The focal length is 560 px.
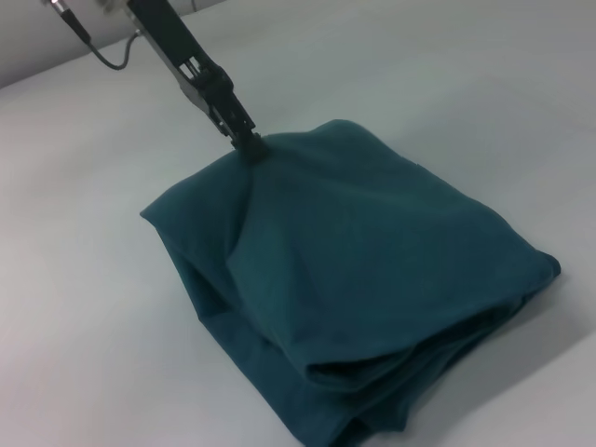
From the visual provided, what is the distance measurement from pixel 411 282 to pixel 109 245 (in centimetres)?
27.6

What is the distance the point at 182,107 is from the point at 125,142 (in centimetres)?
7.9

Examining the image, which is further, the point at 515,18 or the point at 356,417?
the point at 515,18

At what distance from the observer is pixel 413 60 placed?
63.5 centimetres

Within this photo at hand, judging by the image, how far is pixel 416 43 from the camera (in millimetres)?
660

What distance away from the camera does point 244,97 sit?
2.101 feet

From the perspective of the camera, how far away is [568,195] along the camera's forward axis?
45.1 cm

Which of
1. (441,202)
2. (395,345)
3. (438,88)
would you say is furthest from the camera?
(438,88)

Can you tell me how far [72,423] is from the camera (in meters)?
0.382

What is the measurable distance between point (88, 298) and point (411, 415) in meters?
0.271

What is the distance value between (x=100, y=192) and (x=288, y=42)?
311 millimetres

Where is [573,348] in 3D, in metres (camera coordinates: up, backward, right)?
(-0.078, -0.360, 0.170)

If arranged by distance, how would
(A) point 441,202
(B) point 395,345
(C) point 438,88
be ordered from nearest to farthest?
(B) point 395,345
(A) point 441,202
(C) point 438,88

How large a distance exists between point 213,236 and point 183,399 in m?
0.115

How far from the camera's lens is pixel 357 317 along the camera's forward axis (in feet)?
1.176

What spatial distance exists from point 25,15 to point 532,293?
68.0 centimetres

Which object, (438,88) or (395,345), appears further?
(438,88)

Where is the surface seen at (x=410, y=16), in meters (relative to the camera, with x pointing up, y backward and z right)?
(0.260, -0.708, 0.132)

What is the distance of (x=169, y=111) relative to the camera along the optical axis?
2.117 ft

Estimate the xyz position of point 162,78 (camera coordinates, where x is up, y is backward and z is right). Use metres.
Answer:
(0.181, -0.702, -0.175)

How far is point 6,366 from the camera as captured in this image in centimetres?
42.6

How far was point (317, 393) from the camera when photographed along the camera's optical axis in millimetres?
351

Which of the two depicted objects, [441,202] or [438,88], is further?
[438,88]
